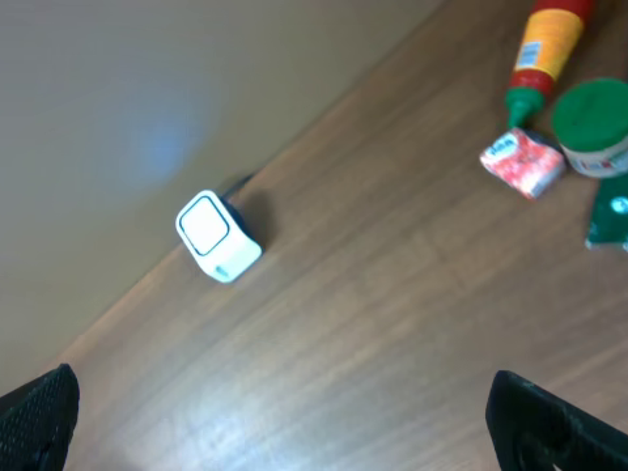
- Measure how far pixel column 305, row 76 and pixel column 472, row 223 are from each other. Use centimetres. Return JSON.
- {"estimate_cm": 33.7}
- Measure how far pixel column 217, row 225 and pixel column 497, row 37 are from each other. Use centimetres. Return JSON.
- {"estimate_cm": 48.3}
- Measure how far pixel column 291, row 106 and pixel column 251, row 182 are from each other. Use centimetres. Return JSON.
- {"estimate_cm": 15.2}
